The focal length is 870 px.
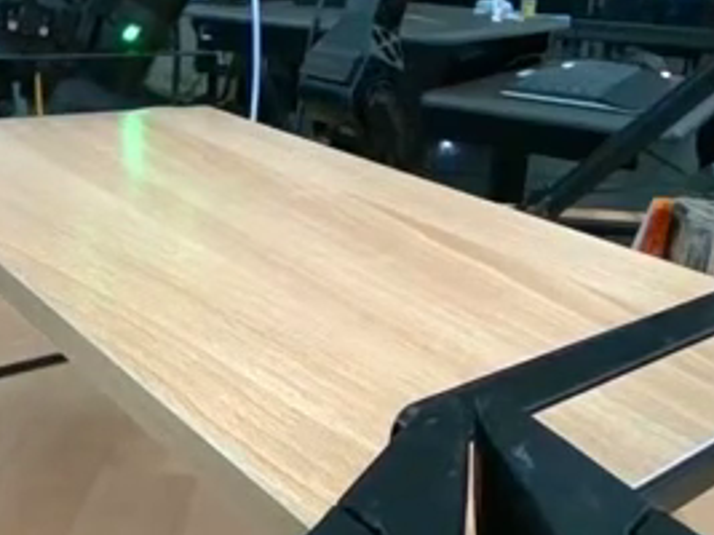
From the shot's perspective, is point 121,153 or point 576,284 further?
point 121,153

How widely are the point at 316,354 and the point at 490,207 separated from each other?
161mm

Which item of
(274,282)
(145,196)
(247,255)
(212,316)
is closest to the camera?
(212,316)

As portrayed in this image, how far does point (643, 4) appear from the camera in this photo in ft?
11.38

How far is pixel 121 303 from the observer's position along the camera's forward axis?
0.784 ft

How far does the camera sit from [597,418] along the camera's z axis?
19.2cm

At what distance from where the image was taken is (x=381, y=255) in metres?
0.29

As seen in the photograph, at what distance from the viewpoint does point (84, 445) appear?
1.451ft

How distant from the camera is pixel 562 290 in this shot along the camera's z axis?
27.1cm

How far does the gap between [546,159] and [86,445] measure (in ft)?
2.76

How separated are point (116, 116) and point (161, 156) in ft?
0.30

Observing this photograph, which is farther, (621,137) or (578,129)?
(578,129)

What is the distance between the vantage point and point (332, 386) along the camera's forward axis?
20.2 centimetres

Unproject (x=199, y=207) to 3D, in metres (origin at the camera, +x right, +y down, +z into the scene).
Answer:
(-0.059, -0.023, 0.330)

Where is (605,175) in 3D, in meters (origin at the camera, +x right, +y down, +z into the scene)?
(0.217, -0.080, 0.750)

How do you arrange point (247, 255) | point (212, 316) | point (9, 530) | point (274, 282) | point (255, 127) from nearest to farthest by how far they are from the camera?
point (212, 316)
point (274, 282)
point (247, 255)
point (9, 530)
point (255, 127)

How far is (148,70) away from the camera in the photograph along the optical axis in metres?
0.58

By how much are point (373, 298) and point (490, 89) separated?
1.03 meters

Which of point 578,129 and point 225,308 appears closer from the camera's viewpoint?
point 225,308

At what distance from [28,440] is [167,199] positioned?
18.2cm

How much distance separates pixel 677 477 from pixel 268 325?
10.9cm

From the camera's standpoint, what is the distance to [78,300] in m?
0.24

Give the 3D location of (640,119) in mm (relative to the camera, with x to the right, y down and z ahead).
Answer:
(246, -128, 744)
